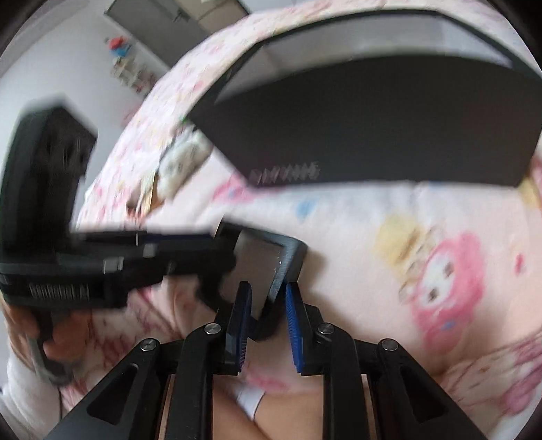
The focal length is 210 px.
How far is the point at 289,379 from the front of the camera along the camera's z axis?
0.396 ft

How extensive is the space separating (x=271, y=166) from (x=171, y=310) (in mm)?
168

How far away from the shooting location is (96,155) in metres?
1.572

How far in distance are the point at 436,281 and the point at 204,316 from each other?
185 mm

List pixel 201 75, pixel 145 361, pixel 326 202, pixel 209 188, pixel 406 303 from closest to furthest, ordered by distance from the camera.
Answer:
pixel 145 361
pixel 406 303
pixel 326 202
pixel 209 188
pixel 201 75

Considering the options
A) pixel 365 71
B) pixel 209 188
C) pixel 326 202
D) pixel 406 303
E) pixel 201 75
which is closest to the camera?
pixel 365 71

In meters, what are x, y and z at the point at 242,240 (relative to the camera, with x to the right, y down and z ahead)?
(-0.020, 0.014, 0.149)

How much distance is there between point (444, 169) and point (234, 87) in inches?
8.39

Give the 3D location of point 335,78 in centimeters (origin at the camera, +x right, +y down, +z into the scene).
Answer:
(3.6, -8.0, 9.7)

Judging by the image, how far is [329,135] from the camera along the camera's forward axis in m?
0.134

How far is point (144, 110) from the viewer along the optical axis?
0.868m

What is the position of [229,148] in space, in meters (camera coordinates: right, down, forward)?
(-0.036, -0.061, 0.175)

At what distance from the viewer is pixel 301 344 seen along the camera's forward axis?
0.065 metres

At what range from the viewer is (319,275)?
0.480 ft

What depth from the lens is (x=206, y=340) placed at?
6.2 centimetres

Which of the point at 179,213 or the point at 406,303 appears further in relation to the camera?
the point at 179,213

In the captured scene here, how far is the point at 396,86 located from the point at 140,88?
2781 millimetres

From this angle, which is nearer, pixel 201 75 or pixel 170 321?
pixel 170 321

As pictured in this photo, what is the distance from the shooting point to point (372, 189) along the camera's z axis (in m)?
0.155

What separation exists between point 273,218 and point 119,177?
0.579 metres

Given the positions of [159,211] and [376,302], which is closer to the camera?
[376,302]

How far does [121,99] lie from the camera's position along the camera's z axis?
5.553ft

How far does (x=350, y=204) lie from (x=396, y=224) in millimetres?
40
